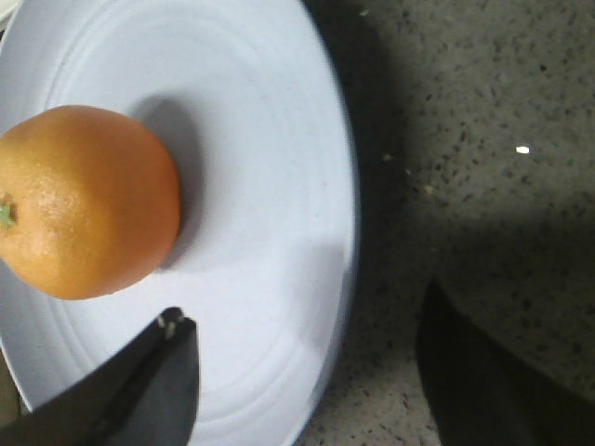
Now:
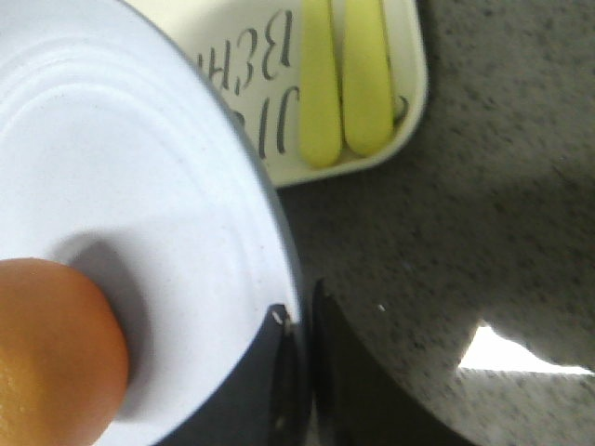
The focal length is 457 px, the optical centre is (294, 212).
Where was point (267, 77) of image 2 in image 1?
out of view
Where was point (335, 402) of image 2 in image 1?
on the gripper
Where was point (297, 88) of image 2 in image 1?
out of view
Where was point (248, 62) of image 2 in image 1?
out of view
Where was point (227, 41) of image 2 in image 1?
out of view
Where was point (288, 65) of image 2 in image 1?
out of view
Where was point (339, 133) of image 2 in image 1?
out of view
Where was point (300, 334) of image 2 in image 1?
on the gripper
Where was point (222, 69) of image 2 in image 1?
out of view
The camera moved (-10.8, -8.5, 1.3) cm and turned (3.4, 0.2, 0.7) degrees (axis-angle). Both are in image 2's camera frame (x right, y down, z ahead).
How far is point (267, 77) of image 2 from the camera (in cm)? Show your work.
In image 1: out of view, so can't triangulate
Depth by eye: about 23.1 cm
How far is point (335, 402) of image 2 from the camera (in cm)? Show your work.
In image 1: it moves with the camera, so can't triangulate
Depth by eye: about 7.2 cm
